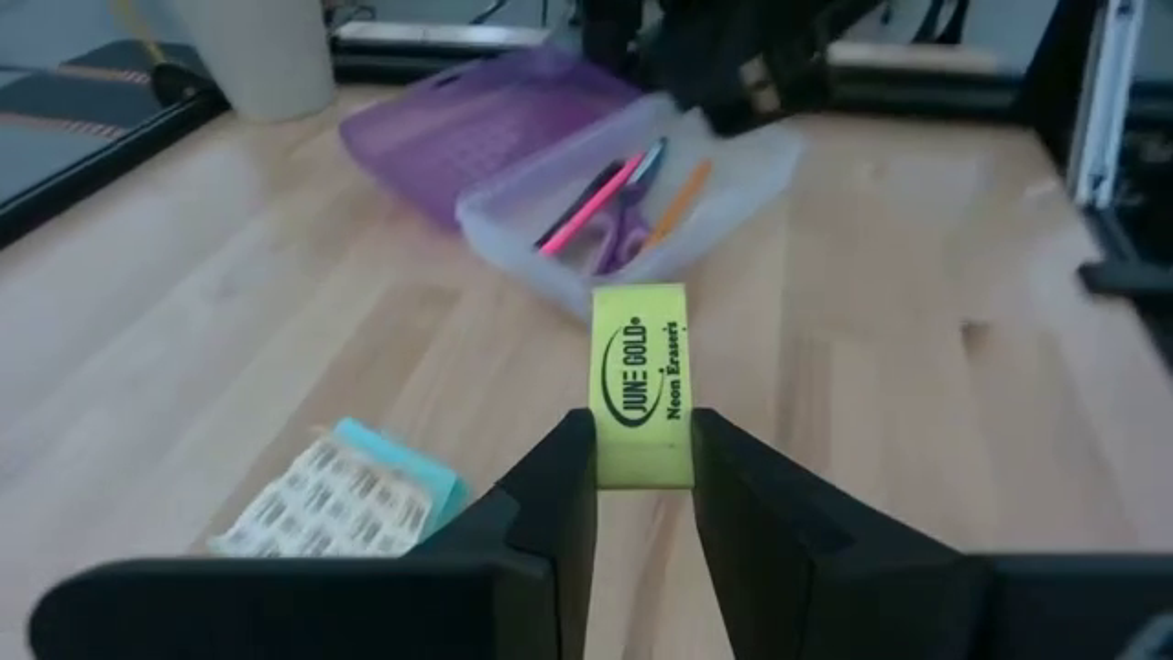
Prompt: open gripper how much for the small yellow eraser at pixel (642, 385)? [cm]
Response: 1.9

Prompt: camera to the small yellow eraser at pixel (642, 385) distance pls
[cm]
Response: 11.4

